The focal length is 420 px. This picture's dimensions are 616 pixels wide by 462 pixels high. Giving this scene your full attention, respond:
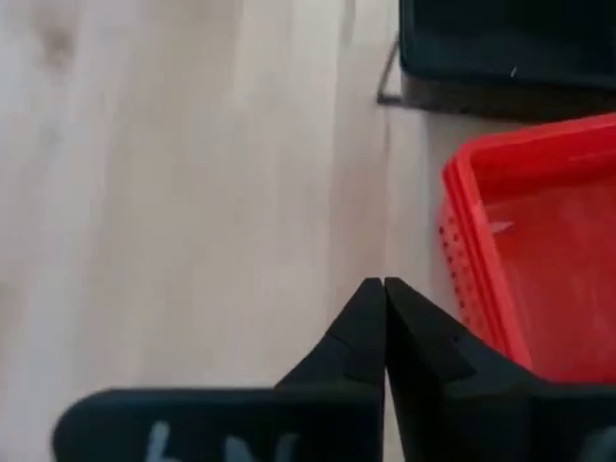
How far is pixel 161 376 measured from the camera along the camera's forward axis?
1.002 feet

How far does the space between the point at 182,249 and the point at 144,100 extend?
135mm

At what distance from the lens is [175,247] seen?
33.1 cm

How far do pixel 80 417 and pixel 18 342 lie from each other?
335mm

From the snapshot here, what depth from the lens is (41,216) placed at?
33.3cm

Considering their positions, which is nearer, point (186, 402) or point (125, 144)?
point (186, 402)

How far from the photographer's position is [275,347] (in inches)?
12.39

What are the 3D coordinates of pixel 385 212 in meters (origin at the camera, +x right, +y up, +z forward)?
(0.066, 0.016, 0.348)

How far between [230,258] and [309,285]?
66mm

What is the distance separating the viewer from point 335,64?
380 millimetres

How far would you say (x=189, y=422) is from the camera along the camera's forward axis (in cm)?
3.6

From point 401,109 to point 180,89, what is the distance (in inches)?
7.68

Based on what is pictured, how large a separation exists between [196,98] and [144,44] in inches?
2.78

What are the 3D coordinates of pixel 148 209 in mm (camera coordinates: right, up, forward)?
(-126, 17, 337)

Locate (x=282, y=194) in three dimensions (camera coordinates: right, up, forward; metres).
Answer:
(-0.020, 0.030, 0.347)

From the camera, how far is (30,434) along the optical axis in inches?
11.52

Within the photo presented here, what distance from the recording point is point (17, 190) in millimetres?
338

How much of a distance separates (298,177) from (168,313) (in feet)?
0.482

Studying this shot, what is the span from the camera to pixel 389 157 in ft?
1.185

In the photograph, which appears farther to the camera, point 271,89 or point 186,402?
point 271,89
